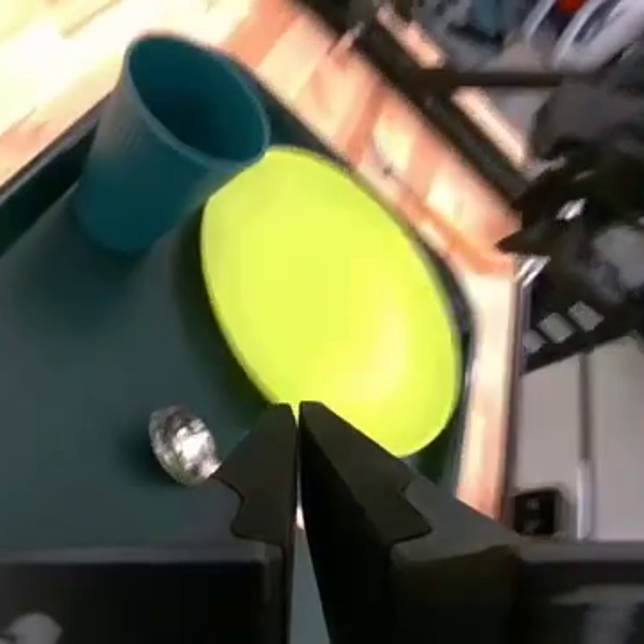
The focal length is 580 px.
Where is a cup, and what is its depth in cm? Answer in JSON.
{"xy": [147, 177], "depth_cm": 27.9}
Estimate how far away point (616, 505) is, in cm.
263.0
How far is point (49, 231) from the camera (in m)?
0.328
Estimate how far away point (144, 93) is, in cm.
30.6
